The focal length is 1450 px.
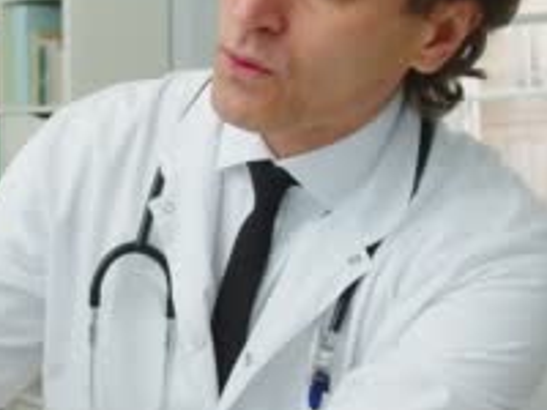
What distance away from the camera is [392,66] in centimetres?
144

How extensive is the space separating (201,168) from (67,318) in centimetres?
21

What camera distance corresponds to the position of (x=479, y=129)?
3828 mm

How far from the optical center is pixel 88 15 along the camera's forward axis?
13.9 ft

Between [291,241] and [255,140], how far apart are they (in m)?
0.11

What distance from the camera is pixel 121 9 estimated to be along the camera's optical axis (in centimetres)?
428

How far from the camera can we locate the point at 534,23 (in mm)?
3668

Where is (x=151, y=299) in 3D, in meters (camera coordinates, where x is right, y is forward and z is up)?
(-0.12, 1.44, -0.09)

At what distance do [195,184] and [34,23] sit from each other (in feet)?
9.87

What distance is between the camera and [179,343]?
1400 millimetres

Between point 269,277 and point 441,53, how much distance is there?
30 cm

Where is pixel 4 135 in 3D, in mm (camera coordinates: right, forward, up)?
(-841, 4473, 217)

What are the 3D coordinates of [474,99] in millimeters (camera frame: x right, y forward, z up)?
(512, 3787, 272)

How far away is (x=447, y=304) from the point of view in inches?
50.5

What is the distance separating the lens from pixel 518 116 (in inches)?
148

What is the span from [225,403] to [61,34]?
124 inches

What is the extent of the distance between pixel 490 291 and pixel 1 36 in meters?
3.39

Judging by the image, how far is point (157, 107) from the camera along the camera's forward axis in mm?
1592
